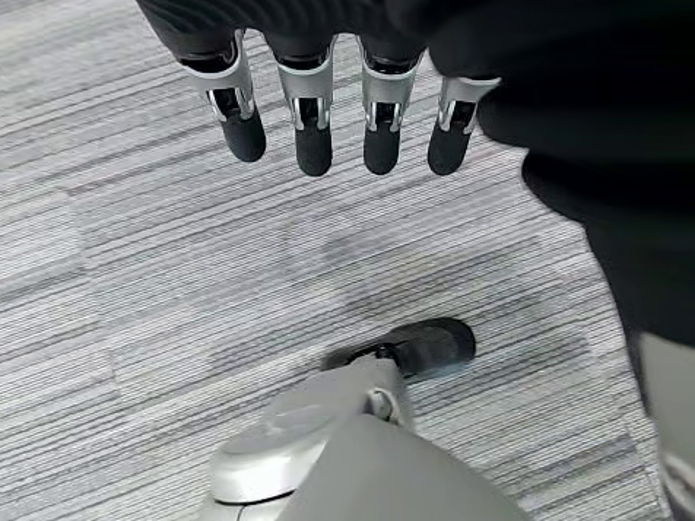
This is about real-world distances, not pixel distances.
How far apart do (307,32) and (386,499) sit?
0.432 ft

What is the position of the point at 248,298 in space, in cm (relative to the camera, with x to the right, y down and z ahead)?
(-11.0, 4.2, 50.5)

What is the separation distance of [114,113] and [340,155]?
0.887 feet

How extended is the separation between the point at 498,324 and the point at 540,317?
0.050 metres

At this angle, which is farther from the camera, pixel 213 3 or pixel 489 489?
pixel 489 489

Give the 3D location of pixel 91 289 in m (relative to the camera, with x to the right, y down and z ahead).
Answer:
(-0.280, 0.032, 0.497)

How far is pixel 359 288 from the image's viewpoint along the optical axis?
20.40 inches

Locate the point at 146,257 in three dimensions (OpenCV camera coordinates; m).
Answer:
(-0.223, -0.003, 0.505)

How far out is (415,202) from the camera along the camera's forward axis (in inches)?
21.35

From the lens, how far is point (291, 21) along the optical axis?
0.272 ft

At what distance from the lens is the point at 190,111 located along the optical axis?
0.539m

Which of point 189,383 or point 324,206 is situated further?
point 324,206

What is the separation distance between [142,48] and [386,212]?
35.7cm

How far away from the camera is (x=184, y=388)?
48.5 cm

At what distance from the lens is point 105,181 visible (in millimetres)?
517

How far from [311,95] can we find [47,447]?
50.7cm

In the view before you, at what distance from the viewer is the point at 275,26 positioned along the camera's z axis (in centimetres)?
8.6

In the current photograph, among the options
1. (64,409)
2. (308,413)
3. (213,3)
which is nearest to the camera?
(213,3)

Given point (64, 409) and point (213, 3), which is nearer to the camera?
point (213, 3)

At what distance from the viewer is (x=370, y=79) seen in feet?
0.472

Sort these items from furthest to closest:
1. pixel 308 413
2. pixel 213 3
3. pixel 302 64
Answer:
pixel 308 413, pixel 302 64, pixel 213 3

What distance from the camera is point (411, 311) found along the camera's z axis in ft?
1.699

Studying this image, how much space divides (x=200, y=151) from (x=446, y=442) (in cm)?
43.0
